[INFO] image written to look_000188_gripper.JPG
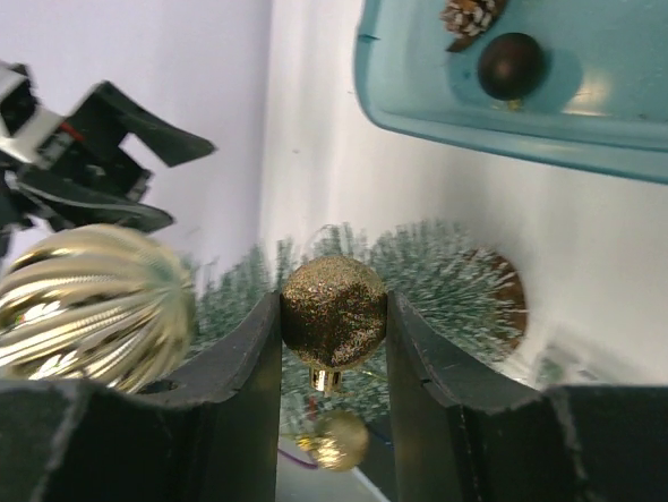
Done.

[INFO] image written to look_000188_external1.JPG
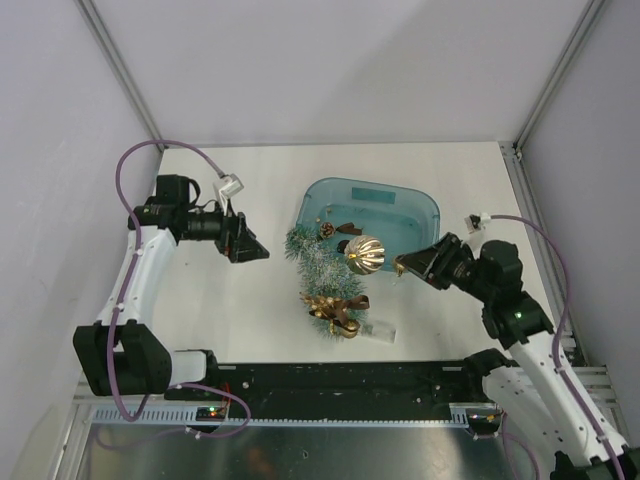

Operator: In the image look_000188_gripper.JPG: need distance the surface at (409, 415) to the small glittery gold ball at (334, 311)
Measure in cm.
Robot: 4.6 centimeters.
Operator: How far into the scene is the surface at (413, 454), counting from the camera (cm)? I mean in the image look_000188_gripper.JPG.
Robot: 9.2 centimeters.
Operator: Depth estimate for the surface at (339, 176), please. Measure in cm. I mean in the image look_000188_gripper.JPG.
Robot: 58.9 centimeters.
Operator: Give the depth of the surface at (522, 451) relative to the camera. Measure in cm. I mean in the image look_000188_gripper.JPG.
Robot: 4.5 centimeters.
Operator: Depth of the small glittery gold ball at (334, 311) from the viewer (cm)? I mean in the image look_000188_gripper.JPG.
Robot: 13.5 centimeters.
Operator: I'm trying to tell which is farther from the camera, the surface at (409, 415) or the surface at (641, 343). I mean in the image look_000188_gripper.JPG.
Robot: The surface at (641, 343).
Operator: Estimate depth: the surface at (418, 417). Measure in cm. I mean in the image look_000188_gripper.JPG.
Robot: 8.5 centimeters.
